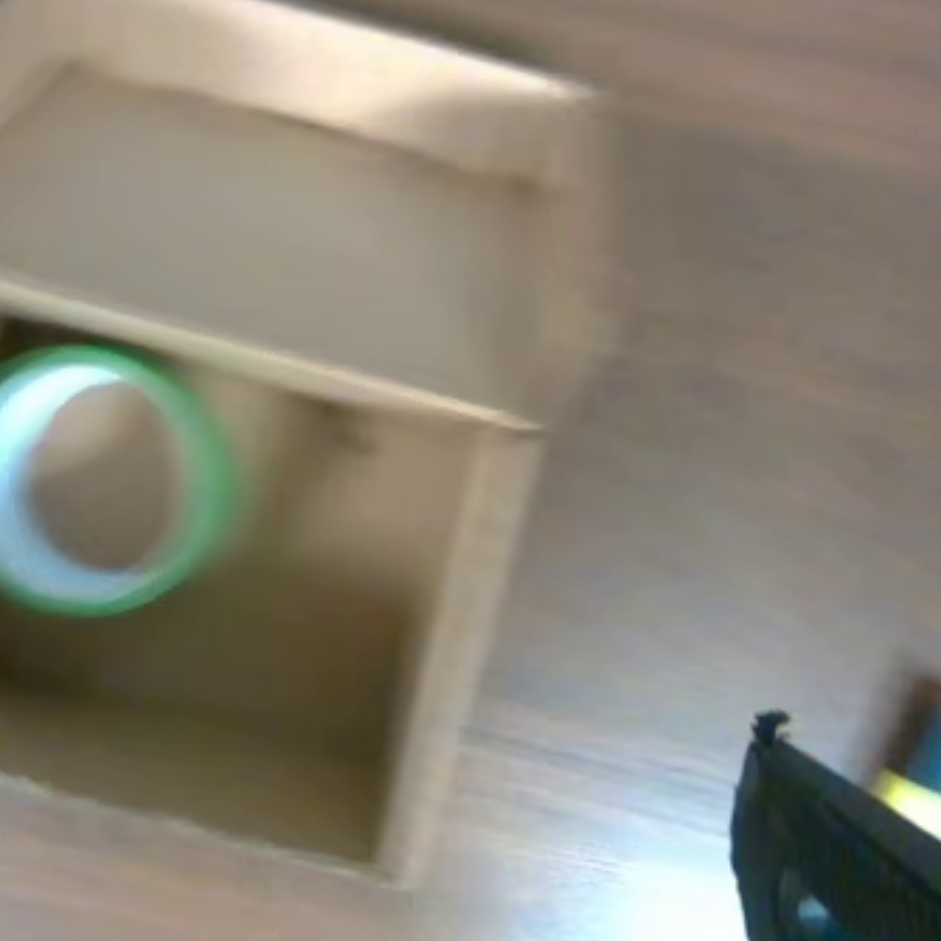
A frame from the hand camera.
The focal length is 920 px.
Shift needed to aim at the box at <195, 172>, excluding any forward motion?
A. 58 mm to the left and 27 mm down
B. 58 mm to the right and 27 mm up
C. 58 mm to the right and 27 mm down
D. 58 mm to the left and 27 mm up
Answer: D
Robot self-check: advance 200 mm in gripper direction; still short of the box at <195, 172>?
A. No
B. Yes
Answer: B
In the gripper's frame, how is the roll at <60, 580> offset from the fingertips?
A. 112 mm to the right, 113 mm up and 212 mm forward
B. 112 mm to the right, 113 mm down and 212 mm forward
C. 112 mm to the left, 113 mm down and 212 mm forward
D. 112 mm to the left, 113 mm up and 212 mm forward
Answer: C
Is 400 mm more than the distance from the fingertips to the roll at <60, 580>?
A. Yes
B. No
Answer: A
